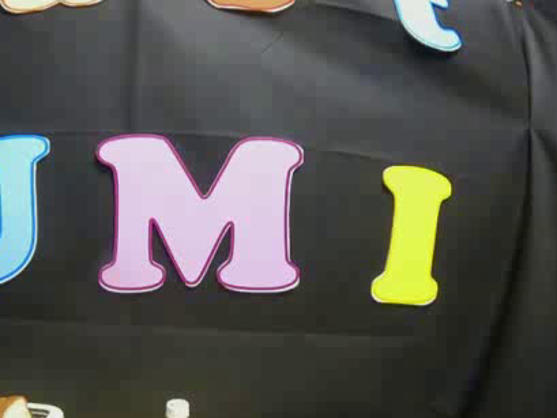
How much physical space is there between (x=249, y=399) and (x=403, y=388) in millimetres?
329

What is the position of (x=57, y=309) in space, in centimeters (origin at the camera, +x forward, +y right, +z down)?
(70.0, -38.8, 19.4)

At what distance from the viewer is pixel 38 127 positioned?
2.348 feet

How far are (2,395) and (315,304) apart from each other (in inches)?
25.29

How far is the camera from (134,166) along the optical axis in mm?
745

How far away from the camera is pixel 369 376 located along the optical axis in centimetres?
81.7

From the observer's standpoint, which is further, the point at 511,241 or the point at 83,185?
the point at 511,241

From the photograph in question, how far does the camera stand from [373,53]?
863 mm

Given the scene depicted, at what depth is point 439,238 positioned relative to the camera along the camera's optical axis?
0.861 metres

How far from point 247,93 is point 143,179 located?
10.28 inches

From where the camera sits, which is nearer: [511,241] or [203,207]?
[203,207]

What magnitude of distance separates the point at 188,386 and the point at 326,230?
413 millimetres

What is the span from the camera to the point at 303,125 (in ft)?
2.674

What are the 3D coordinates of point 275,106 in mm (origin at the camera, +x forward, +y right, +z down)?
(807, 5, -216)

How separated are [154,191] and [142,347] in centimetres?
32.2

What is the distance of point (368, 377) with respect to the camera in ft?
2.677

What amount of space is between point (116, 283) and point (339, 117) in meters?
0.539

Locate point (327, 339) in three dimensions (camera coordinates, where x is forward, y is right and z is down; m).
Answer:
(0.800, 0.098, 0.271)

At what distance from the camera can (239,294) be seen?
0.770m

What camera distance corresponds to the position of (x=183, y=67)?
0.778m
